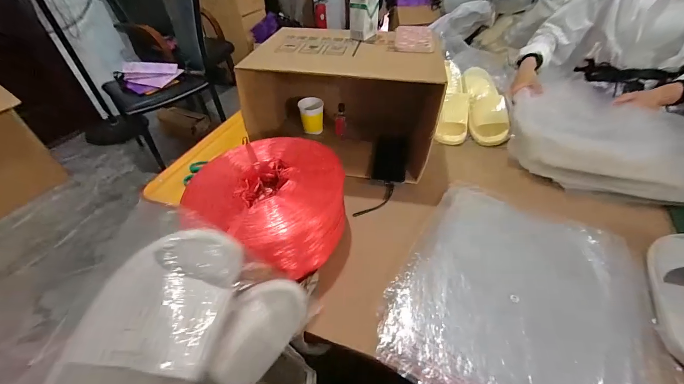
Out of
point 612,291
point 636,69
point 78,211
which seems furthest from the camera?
point 78,211

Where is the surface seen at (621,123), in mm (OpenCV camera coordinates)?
(725, -177, 768)

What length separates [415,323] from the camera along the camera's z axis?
1.472 feet

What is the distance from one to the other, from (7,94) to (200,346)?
2.119 meters

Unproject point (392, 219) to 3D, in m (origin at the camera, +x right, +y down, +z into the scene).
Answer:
(0.109, 0.058, 0.630)

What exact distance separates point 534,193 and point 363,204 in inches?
15.37

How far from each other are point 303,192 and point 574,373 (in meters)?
0.458

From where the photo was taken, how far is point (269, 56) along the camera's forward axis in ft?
2.068

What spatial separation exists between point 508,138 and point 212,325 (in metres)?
0.815

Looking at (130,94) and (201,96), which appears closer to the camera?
(130,94)

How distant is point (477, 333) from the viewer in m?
0.438

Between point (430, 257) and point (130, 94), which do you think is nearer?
point (430, 257)

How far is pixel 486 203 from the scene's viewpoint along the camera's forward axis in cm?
63.4

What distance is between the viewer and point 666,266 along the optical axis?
1.637 feet

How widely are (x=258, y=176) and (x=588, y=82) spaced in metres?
1.265

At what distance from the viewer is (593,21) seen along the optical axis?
997 mm

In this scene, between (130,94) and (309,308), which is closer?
(309,308)

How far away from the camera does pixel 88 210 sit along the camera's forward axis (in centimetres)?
170.9

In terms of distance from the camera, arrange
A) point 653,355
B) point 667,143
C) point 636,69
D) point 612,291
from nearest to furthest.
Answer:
point 653,355, point 612,291, point 667,143, point 636,69

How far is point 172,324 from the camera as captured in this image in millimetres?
304

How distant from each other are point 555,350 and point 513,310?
69 millimetres

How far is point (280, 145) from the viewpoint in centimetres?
59.3

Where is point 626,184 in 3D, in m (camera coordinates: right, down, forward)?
(0.664, -0.019, 0.691)
